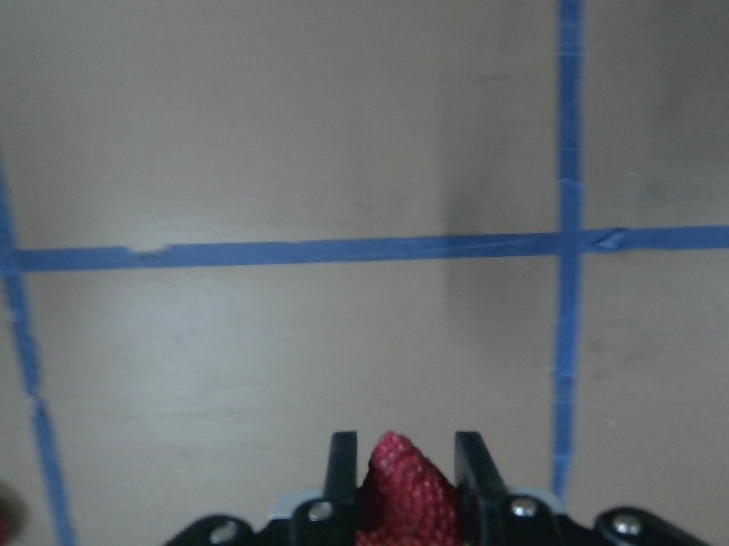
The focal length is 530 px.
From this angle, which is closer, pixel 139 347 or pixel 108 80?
pixel 108 80

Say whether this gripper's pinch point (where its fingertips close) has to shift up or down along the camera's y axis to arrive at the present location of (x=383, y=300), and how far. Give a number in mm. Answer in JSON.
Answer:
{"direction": "up", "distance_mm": 46}

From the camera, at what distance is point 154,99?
8.40 inches

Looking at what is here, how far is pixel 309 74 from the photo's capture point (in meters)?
0.211

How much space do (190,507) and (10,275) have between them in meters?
0.133

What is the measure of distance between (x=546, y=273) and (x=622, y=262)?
33mm

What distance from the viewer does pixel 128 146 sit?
21.7 cm

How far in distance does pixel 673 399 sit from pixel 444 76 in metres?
0.176

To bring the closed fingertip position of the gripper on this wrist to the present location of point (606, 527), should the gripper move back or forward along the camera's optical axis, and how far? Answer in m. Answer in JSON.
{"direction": "back", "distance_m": 0.057}

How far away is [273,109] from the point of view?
21.4 cm

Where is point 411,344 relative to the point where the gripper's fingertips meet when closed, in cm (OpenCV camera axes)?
(0.8, -2.7, 7.4)

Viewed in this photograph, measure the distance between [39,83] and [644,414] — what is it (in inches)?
11.66

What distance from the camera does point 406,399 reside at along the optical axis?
240 millimetres

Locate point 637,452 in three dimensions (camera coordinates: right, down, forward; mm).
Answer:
(126, 82, 244)

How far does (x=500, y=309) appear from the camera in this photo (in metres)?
0.231

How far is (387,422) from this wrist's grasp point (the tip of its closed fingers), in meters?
0.082

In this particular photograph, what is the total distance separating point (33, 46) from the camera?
0.687 ft

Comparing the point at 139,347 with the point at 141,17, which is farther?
the point at 139,347

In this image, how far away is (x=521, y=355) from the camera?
0.772ft

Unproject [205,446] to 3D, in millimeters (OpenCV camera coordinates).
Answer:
(-74, 80, 245)

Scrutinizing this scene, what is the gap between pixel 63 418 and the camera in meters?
0.242

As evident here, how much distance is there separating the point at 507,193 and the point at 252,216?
10.7cm

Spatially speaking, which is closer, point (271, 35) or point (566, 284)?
point (271, 35)

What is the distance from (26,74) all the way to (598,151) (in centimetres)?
23.4

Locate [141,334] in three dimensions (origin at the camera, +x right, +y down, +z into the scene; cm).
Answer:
(-9.9, 2.7, 23.4)
